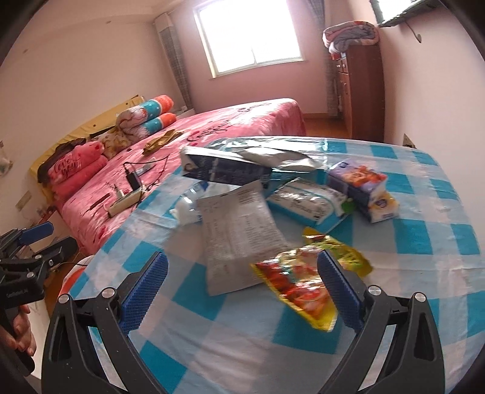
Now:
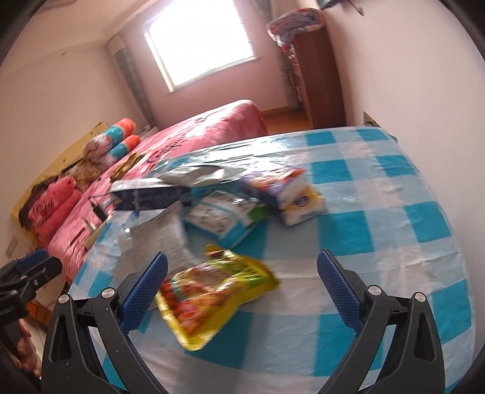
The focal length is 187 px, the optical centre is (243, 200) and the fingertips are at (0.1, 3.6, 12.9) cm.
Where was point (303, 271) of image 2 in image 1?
[386, 263]
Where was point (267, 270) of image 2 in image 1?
[363, 258]
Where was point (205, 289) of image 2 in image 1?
[315, 271]
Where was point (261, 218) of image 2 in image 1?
[350, 211]
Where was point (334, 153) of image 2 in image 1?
[397, 167]
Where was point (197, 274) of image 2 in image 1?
[305, 256]
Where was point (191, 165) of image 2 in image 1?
[273, 148]
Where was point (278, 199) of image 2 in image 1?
[370, 196]
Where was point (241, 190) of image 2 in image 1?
[326, 183]
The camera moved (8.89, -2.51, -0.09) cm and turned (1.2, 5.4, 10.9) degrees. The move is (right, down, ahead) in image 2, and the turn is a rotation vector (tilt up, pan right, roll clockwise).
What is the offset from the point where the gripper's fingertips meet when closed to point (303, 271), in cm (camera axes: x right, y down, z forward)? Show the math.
In image 1: (386, 263)
Lens distortion: too large to triangulate
Depth ≈ 15.8 cm
Right of the camera ≈ 5.5 cm
Down from the camera ≈ 6.6 cm
From the fingertips = (right, down, depth) - fingertips = (5.5, 6.6, 15.8) - (0.1, 3.6, 12.9) = (5.4, 3.0, 2.9) cm
Between the fingers? no
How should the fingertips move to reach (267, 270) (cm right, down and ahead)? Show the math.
In image 1: (363, 258)
Lens distortion: too large to triangulate
Depth ≈ 15.8 cm
Right of the camera ≈ 2.1 cm
Down from the camera ≈ 6.2 cm
From the fingertips = (right, down, depth) - fingertips = (2.1, 6.2, 15.8) - (0.1, 3.6, 12.9) = (2.0, 2.6, 2.9) cm
Between the fingers? no
